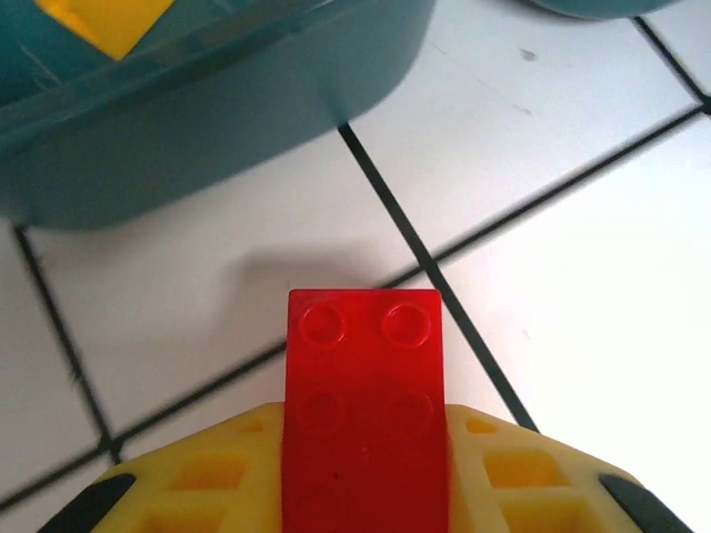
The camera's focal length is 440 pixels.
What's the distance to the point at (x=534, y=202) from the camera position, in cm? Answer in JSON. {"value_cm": 12.7}
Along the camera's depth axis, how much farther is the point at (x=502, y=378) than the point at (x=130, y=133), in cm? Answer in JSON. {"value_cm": 4.1}
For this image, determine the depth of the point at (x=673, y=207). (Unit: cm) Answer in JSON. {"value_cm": 12.6}
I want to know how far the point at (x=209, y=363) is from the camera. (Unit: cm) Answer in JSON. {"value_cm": 12.0}
